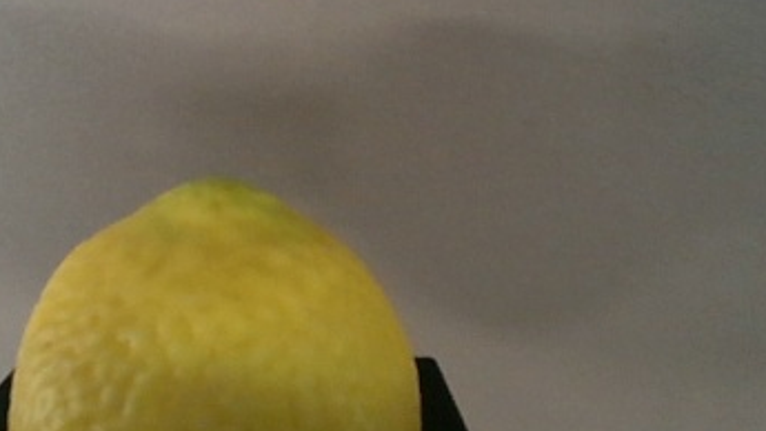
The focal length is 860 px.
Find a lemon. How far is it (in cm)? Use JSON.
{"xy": [216, 421], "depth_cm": 10.3}
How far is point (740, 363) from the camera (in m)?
0.228
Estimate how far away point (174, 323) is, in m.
0.109
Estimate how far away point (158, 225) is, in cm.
12.4
